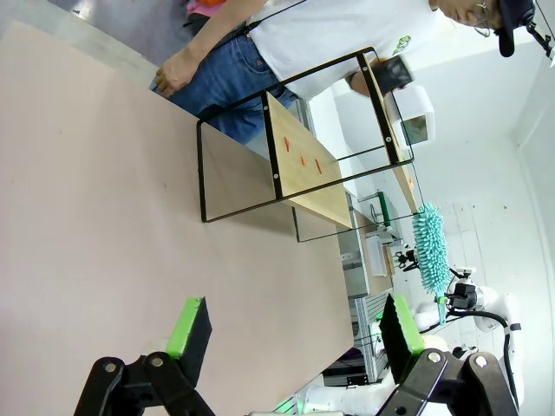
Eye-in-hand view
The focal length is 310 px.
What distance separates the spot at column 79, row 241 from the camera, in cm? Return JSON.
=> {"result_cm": 32.7}
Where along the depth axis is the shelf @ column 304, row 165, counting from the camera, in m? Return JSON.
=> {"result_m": 0.591}
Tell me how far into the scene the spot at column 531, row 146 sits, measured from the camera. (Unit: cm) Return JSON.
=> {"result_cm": 283.1}
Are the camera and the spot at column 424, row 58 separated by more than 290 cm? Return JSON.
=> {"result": false}
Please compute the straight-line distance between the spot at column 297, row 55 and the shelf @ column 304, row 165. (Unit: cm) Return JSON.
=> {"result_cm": 29.0}
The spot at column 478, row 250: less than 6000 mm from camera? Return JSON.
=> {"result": true}
